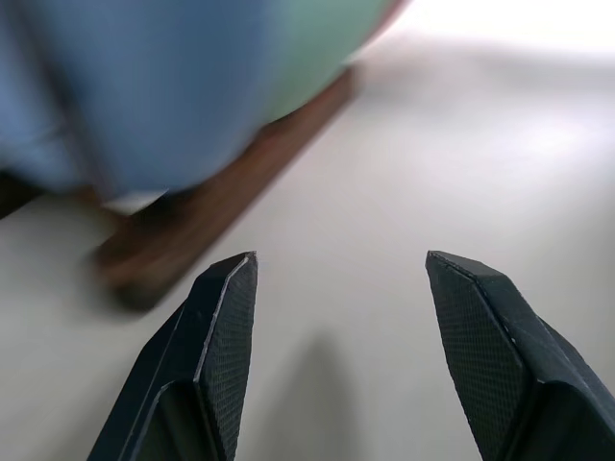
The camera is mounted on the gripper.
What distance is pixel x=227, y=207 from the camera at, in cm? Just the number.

15.9

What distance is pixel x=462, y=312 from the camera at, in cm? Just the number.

8.0

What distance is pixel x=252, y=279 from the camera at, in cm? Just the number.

10.6

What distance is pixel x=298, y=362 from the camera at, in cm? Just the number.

12.0

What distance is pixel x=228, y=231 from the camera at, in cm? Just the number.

16.4

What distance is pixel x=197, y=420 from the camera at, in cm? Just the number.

6.1

